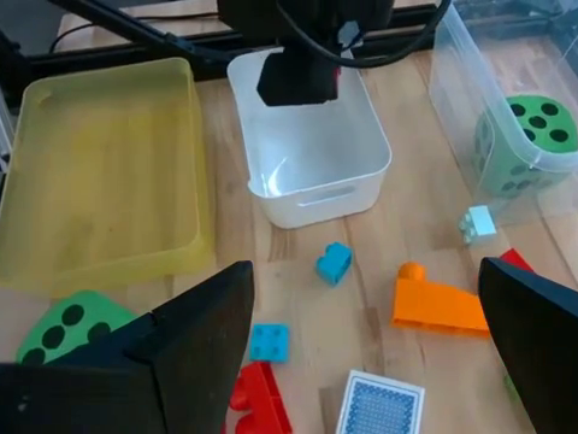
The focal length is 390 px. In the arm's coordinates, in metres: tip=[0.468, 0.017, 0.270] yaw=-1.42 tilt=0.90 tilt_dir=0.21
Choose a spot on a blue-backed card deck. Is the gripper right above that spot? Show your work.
Blue-backed card deck: pixel (382, 408)
Spot straight below the gripper: (374, 392)
Offset right in the picture ≈ 0.006 m
Offset up in the picture ≈ -0.012 m
Picture right, in the arm's axes = (cos(yaw), sin(yaw)) = (cos(-1.42), sin(-1.42)) = (0.150, -0.989)
Picture up, in the arm's axes = (-sin(yaw), cos(yaw)) = (0.989, 0.150)
Move = offset right × picture right + offset up × picture up = 0.006 × (0.150, -0.989) + (-0.012) × (0.989, 0.150) = (-0.011, -0.008) m
New position = tip + move = (0.468, 0.017) + (-0.011, -0.008) = (0.457, 0.009) m
Distance to move = √((-0.011)² + (-0.008)²) = 0.014 m
Lined up (within 0.02 m)? 0.014 < 0.02, so yes
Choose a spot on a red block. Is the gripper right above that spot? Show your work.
Red block: pixel (257, 397)
Spot straight below the gripper: (374, 392)
Offset right in the picture ≈ -0.096 m
Offset up in the picture ≈ -0.005 m
Picture right, in the arm's axes = (cos(yaw), sin(yaw)) = (cos(-1.42), sin(-1.42)) = (0.150, -0.989)
Picture up, in the arm's axes = (-sin(yaw), cos(yaw)) = (0.989, 0.150)
Move = offset right × picture right + offset up × picture up = -0.096 × (0.150, -0.989) + (-0.005) × (0.989, 0.150) = (-0.019, 0.094) m
New position = tip + move = (0.468, 0.017) + (-0.019, 0.094) = (0.449, 0.111) m
Distance to move = √((-0.019)² + 0.094²) = 0.096 m
Lined up (within 0.02 m)? 0.096 ≥ 0.02, so no
